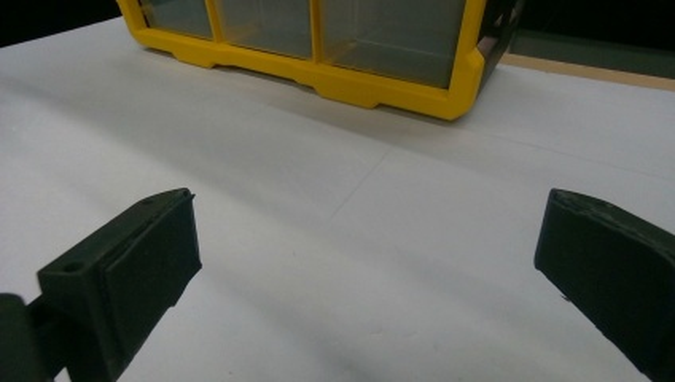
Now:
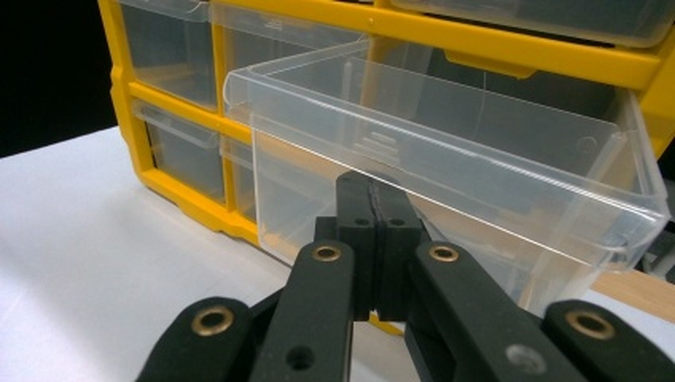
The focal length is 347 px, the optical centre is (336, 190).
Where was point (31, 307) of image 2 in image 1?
[54, 116]
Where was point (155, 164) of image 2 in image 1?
[147, 24]
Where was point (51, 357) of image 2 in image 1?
[75, 137]
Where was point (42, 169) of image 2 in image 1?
[48, 47]
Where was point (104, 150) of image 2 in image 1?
[102, 33]
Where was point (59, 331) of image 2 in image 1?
[79, 126]
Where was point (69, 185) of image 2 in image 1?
[74, 54]
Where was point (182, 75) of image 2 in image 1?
out of view
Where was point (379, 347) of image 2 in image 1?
[359, 117]
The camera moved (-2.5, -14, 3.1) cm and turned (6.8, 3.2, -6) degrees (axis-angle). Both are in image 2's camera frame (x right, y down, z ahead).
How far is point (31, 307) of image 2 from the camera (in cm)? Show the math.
In image 1: (54, 116)
Lens distortion: small
With the camera's turn undone = (54, 116) rotated by (-6.8, -3.2, 6) degrees = (35, 125)
Disparity in y = 125 - 307 = -182 px
Pixels from centre = 125 - 190 = -65 px
Depth = (focal length * move down - pixels from centre * move ahead) / disparity = (347 * (-14) - (-65) * 3.1) / (-182) = (-4858 - (-201.5)) / (-182) = -4656.5 / (-182) = 25.6 cm
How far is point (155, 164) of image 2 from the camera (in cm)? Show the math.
In image 1: (147, 24)
Lens distortion: small
With the camera's turn undone = (147, 24) rotated by (-6.8, -3.2, 6) degrees = (148, 49)
Disparity in y = 49 - 164 = -115 px
Pixels from centre = 49 - 190 = -141 px
Depth = (focal length * move down - pixels from centre * move ahead) / disparity = (347 * (-14) - (-141) * 3.1) / (-115) = (-4858 - (-437.1)) / (-115) = -4420.9 / (-115) = 38.4 cm
